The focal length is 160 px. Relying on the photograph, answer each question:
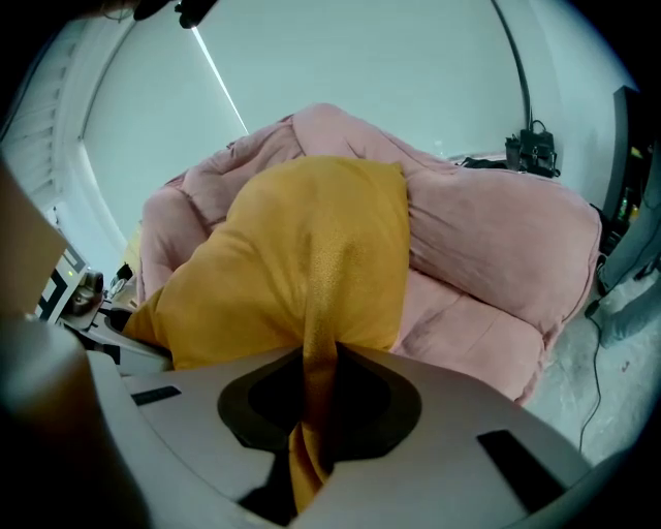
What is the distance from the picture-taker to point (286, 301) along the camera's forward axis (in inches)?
4.49

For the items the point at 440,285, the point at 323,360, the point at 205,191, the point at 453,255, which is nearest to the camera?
the point at 323,360

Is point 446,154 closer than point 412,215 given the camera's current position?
No

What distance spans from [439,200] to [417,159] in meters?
0.122

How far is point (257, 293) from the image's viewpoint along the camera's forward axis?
117 millimetres

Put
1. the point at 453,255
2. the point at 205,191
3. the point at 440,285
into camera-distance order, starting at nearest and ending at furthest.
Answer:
the point at 453,255 → the point at 440,285 → the point at 205,191

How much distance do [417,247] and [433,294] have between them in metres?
0.077

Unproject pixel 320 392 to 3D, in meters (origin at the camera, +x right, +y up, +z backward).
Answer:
(-0.006, -0.086, -0.087)

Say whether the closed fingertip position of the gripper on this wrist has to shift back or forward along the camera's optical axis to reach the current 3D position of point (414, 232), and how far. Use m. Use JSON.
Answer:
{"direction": "forward", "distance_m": 0.114}

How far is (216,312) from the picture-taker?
0.374ft

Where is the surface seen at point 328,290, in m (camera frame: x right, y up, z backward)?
(0.000, -0.019, -0.106)

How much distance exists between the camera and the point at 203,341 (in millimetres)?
107

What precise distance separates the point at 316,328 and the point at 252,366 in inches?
1.78

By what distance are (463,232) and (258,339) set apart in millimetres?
239

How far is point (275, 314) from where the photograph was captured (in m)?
0.113

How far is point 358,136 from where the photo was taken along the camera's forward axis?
29.0cm

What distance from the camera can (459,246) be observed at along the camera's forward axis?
158 millimetres

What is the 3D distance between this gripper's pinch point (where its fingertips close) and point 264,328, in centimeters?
4.4

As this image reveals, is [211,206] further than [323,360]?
Yes

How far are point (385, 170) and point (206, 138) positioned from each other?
100.1 centimetres

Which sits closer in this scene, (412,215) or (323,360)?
(323,360)

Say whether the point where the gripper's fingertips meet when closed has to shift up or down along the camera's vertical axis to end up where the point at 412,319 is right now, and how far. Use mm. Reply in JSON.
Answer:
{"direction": "down", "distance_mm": 29}

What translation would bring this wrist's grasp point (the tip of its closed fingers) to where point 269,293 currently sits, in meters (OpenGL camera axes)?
(-0.040, 0.029, -0.010)

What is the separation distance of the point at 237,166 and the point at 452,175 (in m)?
0.482

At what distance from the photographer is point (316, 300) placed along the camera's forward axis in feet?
0.343

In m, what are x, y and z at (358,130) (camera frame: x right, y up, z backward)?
(0.068, 0.305, -0.290)

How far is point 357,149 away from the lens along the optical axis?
29.7cm
